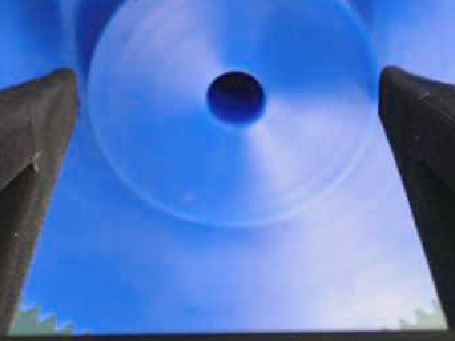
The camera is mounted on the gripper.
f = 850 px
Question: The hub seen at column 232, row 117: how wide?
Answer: Measured across, the hub seen at column 232, row 117 comes to 12 millimeters.

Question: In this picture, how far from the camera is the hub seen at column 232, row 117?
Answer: From the viewpoint of this photo, the hub seen at column 232, row 117 is 176 millimeters away.

